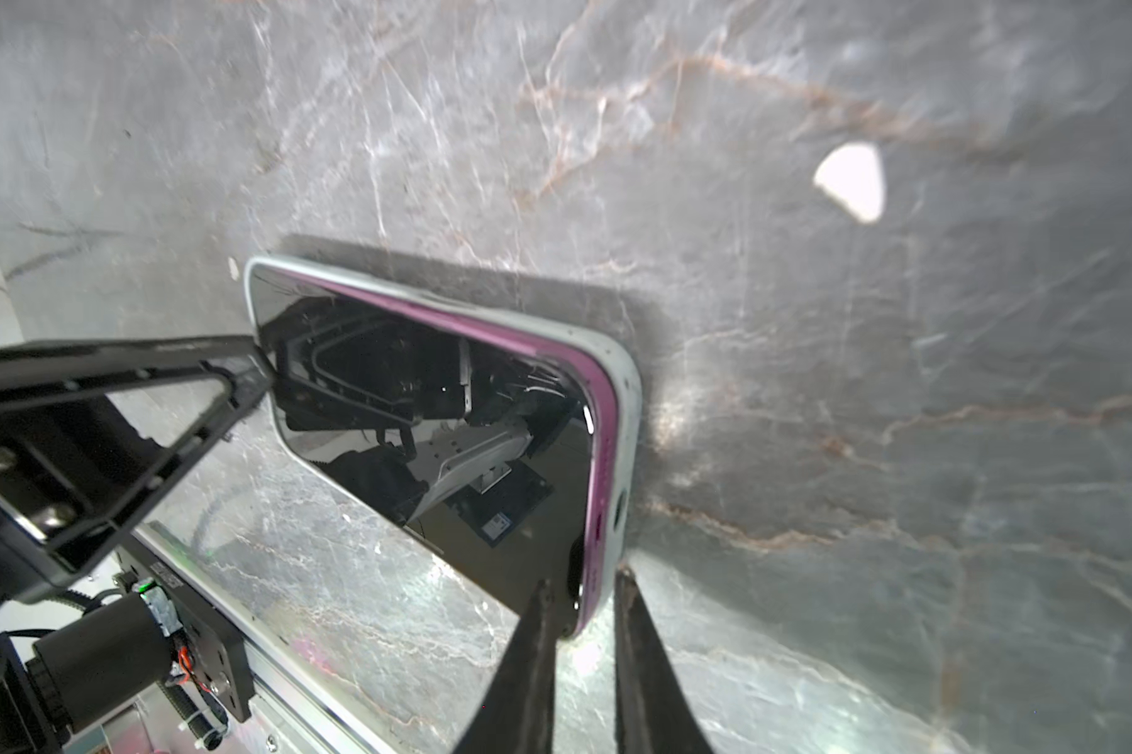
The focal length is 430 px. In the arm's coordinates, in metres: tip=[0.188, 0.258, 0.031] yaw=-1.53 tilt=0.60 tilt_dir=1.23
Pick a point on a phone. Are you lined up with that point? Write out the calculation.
Phone: pixel (463, 415)
Spot straight below the gripper: (600, 575)
Gap right in the image ≈ -0.043 m
Gap up in the image ≈ 0.030 m
Image right, in the arm's axes = (cos(yaw), sin(yaw)) = (cos(-1.53), sin(-1.53)) = (0.041, -0.999)
Image up, in the arm's axes = (-sin(yaw), cos(yaw)) = (0.999, 0.041)
Move = gap right × image right + gap up × image up = -0.043 × (0.041, -0.999) + 0.030 × (0.999, 0.041) = (0.028, 0.044) m
New position = tip + move = (0.188, 0.258) + (0.028, 0.044) = (0.216, 0.302) m
Length of the move = √(0.028² + 0.044²) = 0.052 m
Lined up (within 0.02 m)? 0.052 ≥ 0.02, so no
